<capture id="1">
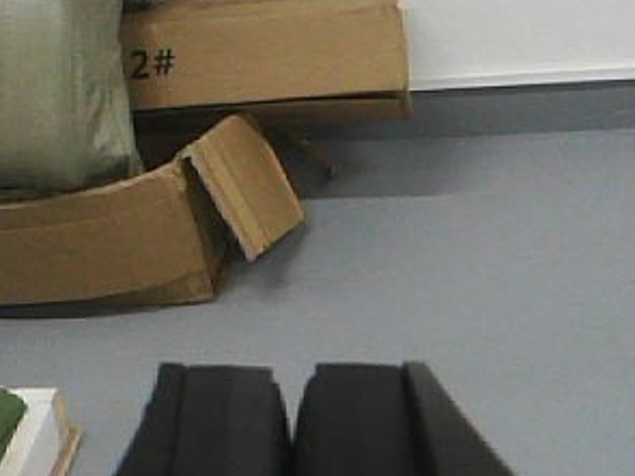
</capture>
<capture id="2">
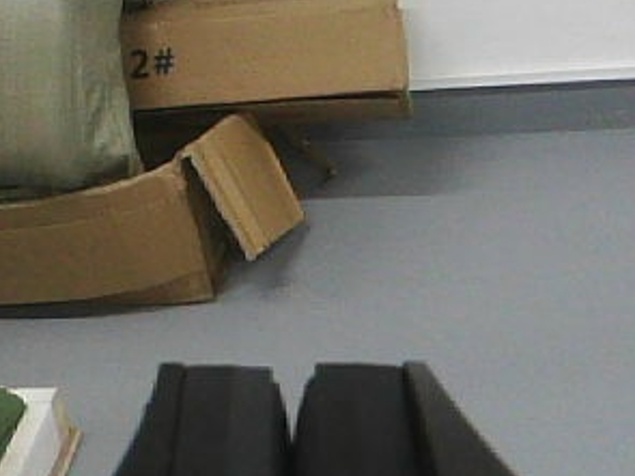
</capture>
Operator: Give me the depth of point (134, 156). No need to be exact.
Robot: 1.6 m
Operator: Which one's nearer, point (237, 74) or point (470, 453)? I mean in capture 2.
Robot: point (470, 453)
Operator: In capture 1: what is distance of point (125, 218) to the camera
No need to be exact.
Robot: 1.6 m
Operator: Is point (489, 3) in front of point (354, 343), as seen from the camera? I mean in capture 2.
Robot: no
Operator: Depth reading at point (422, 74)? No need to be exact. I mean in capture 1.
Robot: 2.1 m
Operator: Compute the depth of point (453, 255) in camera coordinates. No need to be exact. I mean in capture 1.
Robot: 1.8 m
